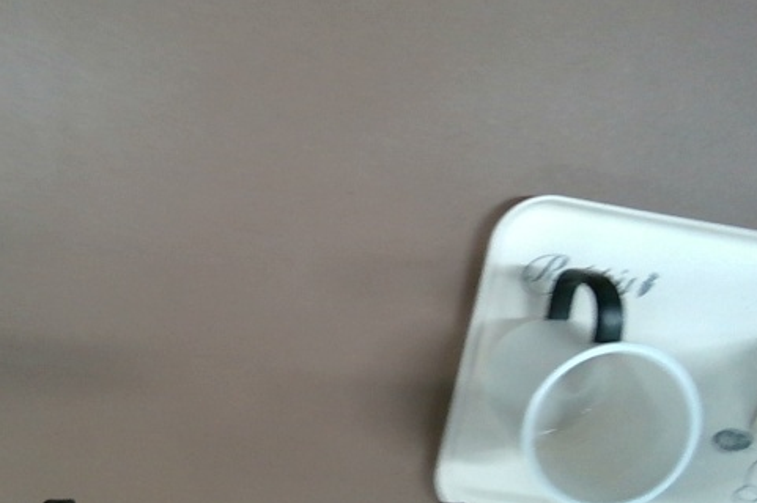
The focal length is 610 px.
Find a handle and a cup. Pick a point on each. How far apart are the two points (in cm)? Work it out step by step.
Handle: at (570, 279), depth ≈ 35.8 cm
Cup: at (606, 409), depth ≈ 39.3 cm
Offset across the image ≈ 9.2 cm
Depth offset = 39.3 - 35.8 = 3.5 cm
Distance = √(offset across the image² + depth offset²) = √(9.2² + 3.5²) = 9.8 cm
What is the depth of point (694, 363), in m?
0.40
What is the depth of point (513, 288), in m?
0.39
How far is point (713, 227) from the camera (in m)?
0.38
